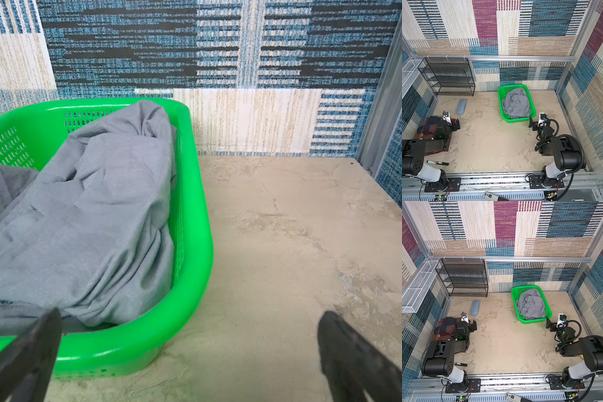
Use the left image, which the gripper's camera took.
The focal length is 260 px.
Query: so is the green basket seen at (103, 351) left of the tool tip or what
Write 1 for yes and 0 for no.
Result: 1
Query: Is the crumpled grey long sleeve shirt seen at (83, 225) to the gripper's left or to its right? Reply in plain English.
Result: To bring the tool in line with the crumpled grey long sleeve shirt seen at (83, 225), nudge it left.
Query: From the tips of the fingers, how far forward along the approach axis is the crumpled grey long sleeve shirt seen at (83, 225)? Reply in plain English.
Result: The forward offset of the crumpled grey long sleeve shirt seen at (83, 225) from the gripper's fingertips along the approach axis is 0.149 m.
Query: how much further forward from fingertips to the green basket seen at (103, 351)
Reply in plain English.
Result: In the pointing direction, the distance still to close between the jaws and the green basket seen at (103, 351) is 0.014 m.
